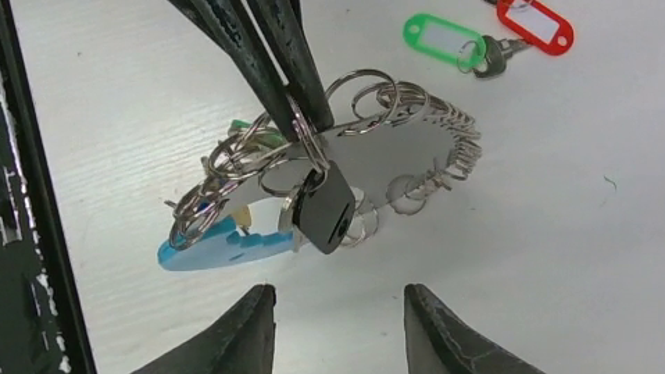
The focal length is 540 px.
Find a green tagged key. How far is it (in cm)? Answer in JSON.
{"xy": [453, 43], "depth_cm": 30.8}
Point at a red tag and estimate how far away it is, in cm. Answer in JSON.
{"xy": [521, 11], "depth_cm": 30.7}
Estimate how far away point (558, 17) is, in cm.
30.7
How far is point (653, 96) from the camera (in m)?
0.30
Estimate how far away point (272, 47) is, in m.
0.12
